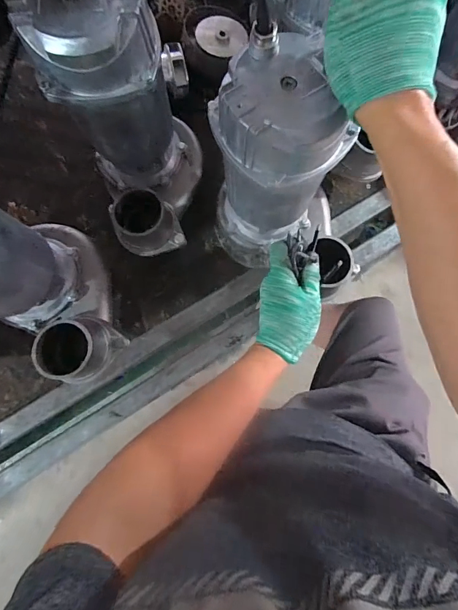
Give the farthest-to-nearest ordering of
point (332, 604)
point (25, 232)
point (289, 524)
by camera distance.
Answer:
point (25, 232), point (289, 524), point (332, 604)

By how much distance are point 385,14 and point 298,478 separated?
362 millimetres

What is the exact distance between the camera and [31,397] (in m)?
0.649

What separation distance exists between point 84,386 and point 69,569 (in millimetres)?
367

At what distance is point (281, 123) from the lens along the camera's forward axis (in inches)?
11.46

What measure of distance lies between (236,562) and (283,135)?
30.4 centimetres

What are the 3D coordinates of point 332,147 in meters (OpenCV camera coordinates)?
(0.096, -0.148, 0.328)

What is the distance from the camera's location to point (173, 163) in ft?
1.916

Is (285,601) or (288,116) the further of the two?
(288,116)

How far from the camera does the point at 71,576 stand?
0.310 meters

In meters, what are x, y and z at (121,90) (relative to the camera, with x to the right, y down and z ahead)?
(-0.111, -0.224, 0.361)

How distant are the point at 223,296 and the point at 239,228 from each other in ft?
0.445

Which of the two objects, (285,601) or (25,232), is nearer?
(285,601)

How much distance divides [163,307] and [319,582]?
0.473m

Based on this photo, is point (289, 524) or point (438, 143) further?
point (289, 524)

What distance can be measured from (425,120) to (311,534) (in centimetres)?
28.8

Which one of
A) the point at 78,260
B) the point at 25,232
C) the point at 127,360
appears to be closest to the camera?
the point at 25,232

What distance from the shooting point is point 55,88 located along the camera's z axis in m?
0.355

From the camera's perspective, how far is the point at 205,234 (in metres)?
0.669

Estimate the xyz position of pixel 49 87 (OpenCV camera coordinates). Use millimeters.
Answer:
(-181, -222, 355)

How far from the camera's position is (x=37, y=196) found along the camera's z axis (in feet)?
2.128

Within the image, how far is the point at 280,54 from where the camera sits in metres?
0.298

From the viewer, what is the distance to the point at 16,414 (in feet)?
2.122
